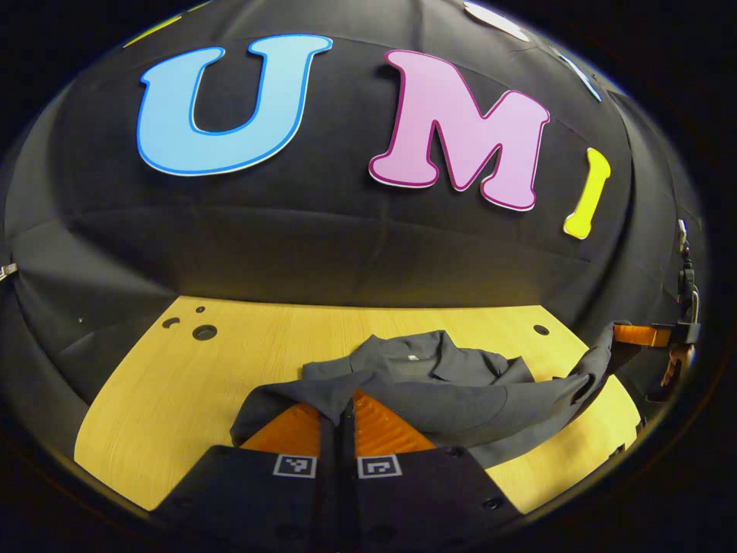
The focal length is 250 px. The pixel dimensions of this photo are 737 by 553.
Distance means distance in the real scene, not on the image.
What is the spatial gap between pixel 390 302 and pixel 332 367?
0.234 meters

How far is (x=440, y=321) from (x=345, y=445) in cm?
50.3

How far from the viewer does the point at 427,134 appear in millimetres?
316

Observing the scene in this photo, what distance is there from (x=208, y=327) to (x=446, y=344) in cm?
48.7

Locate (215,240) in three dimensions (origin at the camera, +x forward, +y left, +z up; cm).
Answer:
(37.9, 27.6, 7.8)

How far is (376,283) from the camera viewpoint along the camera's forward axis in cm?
51.1

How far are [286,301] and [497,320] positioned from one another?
0.527 m

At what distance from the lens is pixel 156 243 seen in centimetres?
35.0

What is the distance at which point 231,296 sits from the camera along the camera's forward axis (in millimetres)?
490

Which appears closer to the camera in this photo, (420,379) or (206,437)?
(206,437)

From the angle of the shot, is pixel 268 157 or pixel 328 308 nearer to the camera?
pixel 268 157

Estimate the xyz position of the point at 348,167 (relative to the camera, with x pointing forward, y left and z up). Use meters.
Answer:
(0.339, 0.025, 0.187)

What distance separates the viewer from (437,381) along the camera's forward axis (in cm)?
37.1

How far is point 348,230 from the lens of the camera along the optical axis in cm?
41.1

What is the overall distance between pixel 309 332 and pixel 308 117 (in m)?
0.434

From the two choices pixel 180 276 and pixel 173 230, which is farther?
pixel 180 276

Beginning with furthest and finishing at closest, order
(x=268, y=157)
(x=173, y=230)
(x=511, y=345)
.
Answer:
(x=511, y=345) → (x=173, y=230) → (x=268, y=157)

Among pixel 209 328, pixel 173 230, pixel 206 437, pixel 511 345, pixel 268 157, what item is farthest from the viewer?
pixel 511 345

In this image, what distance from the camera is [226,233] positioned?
37.5 cm

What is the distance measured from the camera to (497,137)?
0.325 metres

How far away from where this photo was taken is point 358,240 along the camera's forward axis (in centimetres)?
42.8

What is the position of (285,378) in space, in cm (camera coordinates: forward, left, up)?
(34.8, 12.9, -18.7)

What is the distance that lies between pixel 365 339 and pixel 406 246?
8.58 inches
